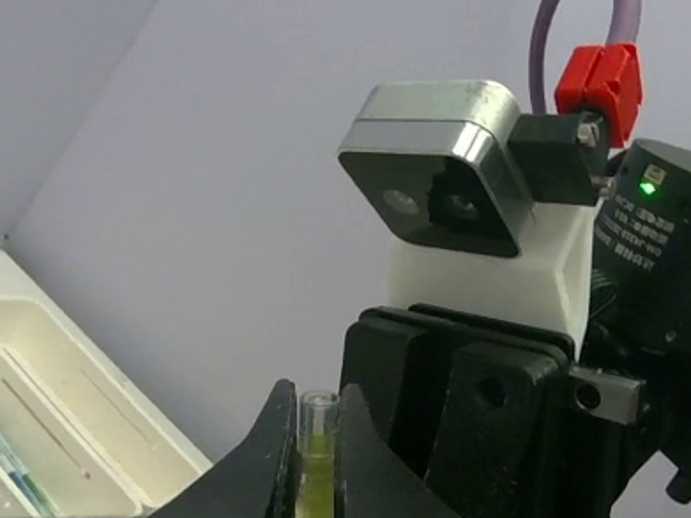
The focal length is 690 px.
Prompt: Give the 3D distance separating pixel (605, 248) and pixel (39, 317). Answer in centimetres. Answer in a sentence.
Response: Measured in 3D, the distance from pixel (605, 248) to pixel (39, 317) is 62.8 cm.

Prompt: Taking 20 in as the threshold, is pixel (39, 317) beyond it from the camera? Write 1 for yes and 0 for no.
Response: 1

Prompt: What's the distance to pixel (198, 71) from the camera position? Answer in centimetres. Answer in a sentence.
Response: Pixel (198, 71) lies at roughly 86.0 cm from the camera.

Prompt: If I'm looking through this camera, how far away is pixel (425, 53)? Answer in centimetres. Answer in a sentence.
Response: Measured from the camera, pixel (425, 53) is 76.5 cm away.

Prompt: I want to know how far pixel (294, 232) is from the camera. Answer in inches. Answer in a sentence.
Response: The depth of pixel (294, 232) is 31.9 in.

